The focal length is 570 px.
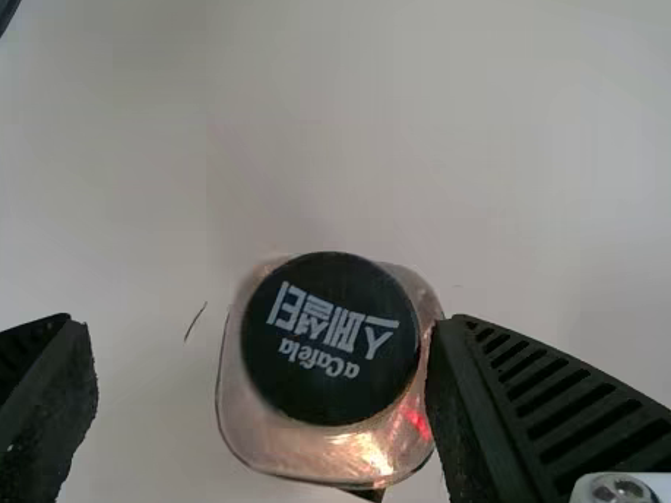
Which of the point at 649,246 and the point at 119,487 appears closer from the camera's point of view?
the point at 119,487

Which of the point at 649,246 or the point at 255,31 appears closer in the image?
the point at 649,246

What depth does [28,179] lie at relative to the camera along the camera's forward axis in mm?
312

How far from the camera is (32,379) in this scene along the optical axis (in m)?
0.093

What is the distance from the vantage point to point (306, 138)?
320mm

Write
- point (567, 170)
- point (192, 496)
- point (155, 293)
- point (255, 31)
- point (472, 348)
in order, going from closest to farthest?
point (472, 348)
point (192, 496)
point (155, 293)
point (567, 170)
point (255, 31)

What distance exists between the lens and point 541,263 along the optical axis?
0.299m

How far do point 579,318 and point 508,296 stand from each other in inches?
1.44

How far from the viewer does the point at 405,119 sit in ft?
1.063

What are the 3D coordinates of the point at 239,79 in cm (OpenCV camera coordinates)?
(-5.6, -9.9, 33.2)

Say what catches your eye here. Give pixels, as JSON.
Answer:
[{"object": "black-capped bottle", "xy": [256, 429]}]

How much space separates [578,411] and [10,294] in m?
0.292

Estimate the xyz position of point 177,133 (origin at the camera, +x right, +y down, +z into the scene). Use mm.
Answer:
(-90, -67, 321)

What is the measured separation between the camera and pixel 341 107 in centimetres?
32.6

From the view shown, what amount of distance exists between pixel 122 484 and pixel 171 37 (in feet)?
0.829

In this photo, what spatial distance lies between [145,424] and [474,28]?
28.5 centimetres

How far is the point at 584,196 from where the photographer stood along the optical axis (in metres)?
0.311

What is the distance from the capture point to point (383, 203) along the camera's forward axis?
0.309m
